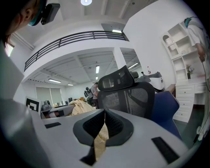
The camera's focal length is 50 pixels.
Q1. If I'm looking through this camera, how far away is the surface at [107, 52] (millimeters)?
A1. Approx. 2039 millimeters

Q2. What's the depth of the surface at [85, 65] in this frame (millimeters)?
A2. Approx. 2696 millimeters

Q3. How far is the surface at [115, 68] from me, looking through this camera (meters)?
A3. Approx. 4.237 meters

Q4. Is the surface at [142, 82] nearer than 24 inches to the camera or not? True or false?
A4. True

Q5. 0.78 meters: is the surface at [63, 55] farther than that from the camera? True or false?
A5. True

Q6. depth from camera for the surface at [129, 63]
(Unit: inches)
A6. Approx. 144.1 inches

